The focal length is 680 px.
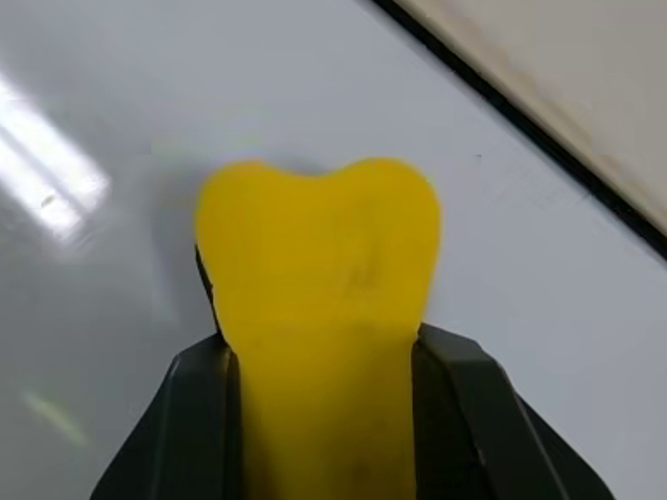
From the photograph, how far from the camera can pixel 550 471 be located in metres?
0.068

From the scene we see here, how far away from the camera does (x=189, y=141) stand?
0.107 meters

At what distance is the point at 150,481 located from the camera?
0.064m

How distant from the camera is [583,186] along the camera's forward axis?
121 millimetres

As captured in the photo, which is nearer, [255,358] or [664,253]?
[255,358]

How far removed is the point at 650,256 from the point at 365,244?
0.056 m

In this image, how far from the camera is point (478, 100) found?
118 mm

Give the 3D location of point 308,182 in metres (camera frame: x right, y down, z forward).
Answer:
(-0.004, -0.009, 0.095)

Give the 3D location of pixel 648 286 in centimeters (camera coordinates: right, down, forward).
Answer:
(5.3, 0.6, 12.1)

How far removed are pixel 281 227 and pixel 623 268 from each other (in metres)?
0.062

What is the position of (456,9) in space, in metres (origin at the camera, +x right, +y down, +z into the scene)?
(0.020, -0.040, 0.118)

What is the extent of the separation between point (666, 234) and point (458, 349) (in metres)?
0.056

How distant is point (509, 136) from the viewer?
0.119 meters

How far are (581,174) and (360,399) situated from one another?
0.059 meters

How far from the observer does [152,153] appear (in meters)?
0.106

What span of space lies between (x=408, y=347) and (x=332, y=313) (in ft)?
0.037

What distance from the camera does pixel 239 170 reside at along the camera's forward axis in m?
0.094

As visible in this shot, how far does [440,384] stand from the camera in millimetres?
81

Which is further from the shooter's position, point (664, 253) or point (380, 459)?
point (664, 253)

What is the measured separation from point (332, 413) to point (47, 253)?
5.0 centimetres
